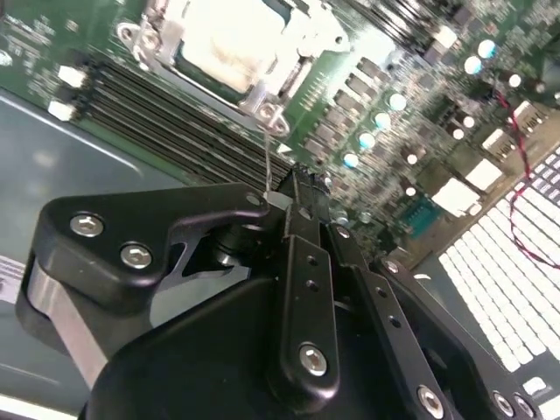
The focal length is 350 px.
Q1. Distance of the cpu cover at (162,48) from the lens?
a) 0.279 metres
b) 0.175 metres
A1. b

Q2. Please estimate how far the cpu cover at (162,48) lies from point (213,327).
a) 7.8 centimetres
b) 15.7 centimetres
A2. b

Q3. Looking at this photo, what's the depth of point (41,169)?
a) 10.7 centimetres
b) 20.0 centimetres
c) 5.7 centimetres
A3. b

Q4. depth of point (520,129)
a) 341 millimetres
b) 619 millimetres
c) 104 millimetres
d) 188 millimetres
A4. d

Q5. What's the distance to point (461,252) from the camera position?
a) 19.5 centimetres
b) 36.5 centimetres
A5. a

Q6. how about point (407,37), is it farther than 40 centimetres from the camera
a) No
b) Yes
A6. a

